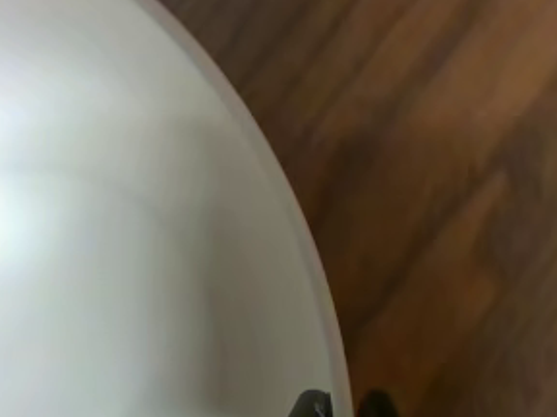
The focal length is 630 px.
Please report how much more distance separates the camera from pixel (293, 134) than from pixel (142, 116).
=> approx. 2.8 centimeters
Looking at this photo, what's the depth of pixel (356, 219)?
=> approx. 14.9 centimeters
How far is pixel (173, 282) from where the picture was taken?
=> approx. 14.0 centimeters
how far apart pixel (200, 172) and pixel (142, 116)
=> approx. 1.6 centimeters
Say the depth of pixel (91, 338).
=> approx. 14.4 centimeters
